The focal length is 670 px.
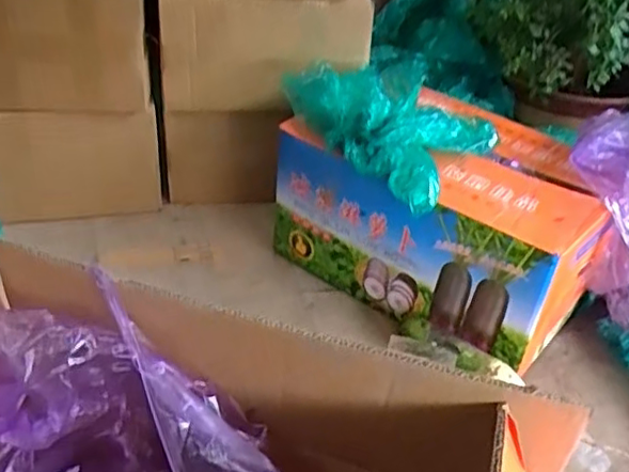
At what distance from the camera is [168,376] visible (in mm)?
481

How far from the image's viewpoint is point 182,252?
3.873 feet

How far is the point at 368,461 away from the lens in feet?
1.764

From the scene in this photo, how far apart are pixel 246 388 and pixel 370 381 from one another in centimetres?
10.7

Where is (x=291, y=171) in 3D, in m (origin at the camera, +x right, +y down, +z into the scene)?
(-0.037, -0.100, 1.046)

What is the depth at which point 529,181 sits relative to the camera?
0.892 metres

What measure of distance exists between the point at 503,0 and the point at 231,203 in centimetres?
63.8

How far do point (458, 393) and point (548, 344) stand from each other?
61.5cm

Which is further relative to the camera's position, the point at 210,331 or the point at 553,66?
the point at 553,66

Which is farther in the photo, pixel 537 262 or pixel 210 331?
pixel 537 262

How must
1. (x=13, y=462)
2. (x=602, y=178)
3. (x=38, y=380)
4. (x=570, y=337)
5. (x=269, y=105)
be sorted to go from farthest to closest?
(x=269, y=105) > (x=570, y=337) > (x=602, y=178) > (x=13, y=462) > (x=38, y=380)

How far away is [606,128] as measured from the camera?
0.880 metres

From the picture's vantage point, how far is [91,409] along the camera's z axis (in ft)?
1.657

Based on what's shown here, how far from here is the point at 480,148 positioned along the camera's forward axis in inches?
35.83

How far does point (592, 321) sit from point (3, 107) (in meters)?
1.054

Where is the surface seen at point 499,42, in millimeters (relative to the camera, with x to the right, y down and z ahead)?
(310, -325, 1130)

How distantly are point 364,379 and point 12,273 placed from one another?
30.0 cm

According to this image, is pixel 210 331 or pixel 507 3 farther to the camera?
pixel 507 3

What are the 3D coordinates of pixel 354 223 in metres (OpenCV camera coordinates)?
(0.057, -0.018, 0.962)

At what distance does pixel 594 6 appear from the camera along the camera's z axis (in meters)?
1.035

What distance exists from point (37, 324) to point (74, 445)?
4.46 inches

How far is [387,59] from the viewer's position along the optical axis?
116.3 centimetres

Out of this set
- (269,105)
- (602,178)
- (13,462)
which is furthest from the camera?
(269,105)
